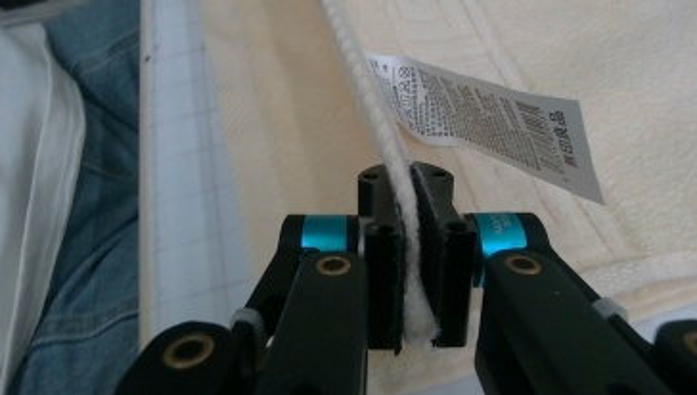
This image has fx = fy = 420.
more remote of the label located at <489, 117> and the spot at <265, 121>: the spot at <265, 121>
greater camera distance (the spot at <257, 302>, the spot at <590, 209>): the spot at <590, 209>
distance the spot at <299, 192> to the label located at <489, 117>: 71 mm
